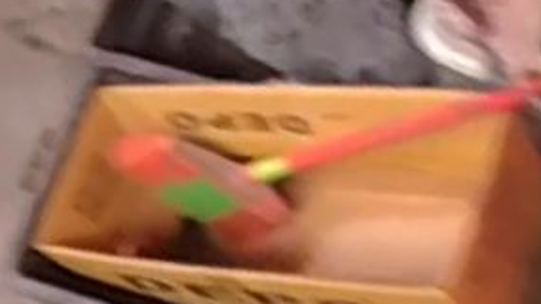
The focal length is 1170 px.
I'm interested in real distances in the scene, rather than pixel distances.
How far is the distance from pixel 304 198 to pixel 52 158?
29.9 cm

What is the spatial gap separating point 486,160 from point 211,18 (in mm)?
474

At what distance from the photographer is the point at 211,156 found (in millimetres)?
1356

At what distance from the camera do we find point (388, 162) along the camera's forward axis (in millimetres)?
1313

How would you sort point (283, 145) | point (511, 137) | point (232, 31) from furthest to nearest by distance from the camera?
1. point (232, 31)
2. point (283, 145)
3. point (511, 137)

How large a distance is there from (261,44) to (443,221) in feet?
1.022

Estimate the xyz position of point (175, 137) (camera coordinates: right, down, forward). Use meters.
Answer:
(-0.110, -0.016, 1.347)

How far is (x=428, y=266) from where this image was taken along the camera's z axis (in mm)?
1380

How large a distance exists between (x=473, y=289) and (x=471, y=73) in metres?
0.220

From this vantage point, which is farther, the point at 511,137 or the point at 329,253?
the point at 329,253

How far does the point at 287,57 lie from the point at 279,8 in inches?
2.56

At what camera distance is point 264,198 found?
54.43 inches

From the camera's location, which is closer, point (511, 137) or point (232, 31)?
point (511, 137)

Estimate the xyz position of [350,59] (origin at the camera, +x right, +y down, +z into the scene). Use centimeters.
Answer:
(9.5, -10.9, 139.5)

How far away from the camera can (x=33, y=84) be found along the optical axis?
5.560 feet

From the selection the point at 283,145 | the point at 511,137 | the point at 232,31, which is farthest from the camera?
the point at 232,31

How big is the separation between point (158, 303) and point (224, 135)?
0.698 feet

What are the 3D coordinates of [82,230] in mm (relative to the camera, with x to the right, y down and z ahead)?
(-233, 98, 1441)

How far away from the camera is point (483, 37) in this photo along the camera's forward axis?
1.151 meters

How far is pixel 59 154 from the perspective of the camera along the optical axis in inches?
53.61

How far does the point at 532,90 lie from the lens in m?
1.123

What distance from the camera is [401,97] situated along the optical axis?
3.916 feet
